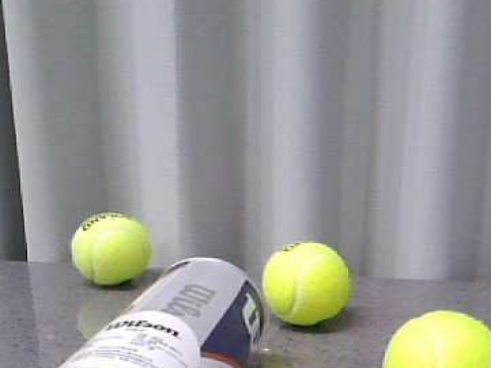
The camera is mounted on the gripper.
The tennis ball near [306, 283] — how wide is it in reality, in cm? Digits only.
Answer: 6.8
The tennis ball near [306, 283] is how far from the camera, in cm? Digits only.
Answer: 49.0
